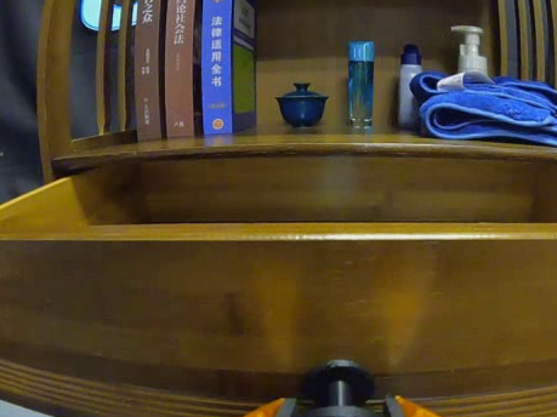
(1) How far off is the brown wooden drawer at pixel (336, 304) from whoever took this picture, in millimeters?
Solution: 146 millimetres
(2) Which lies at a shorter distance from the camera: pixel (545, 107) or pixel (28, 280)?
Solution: Pixel (28, 280)
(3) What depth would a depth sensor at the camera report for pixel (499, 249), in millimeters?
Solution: 129 millimetres
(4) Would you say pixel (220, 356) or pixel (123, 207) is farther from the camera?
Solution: Pixel (123, 207)
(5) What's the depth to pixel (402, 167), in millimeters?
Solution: 357 millimetres
